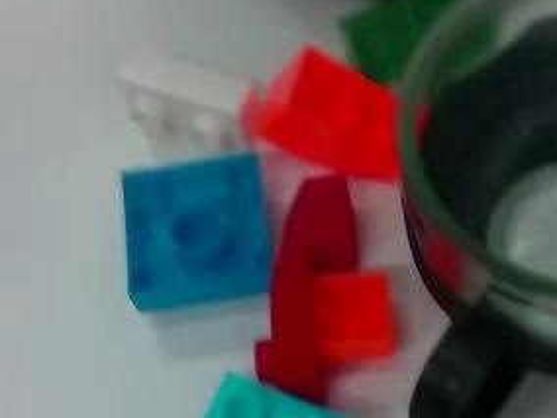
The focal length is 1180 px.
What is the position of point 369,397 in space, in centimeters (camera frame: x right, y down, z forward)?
(1.9, 4.0, 24.8)

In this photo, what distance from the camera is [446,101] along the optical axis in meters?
0.245

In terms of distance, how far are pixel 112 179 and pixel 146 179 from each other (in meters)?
0.017

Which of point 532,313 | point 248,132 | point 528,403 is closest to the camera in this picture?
point 532,313

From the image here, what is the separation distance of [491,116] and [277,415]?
78 mm

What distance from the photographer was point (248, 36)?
0.299 meters

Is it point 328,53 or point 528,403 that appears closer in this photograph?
point 528,403

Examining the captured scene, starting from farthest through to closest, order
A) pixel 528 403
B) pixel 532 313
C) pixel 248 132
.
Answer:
pixel 248 132, pixel 528 403, pixel 532 313

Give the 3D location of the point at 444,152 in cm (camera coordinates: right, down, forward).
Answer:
(3.5, -1.2, 24.8)

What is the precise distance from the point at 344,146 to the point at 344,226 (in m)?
0.021

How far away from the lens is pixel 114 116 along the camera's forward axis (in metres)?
0.294

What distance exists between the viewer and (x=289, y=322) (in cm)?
24.6

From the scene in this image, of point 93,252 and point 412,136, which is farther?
point 93,252

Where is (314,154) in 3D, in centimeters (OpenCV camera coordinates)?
(0.8, -1.2, 27.2)

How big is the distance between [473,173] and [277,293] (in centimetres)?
5.0

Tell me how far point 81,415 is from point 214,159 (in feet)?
0.210

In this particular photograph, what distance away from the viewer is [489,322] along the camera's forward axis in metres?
0.219

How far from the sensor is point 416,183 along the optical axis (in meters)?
0.215

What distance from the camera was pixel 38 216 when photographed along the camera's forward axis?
0.283 meters

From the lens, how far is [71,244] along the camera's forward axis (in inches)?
10.96

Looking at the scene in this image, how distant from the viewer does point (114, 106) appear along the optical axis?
0.968 ft

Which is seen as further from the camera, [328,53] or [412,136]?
[328,53]
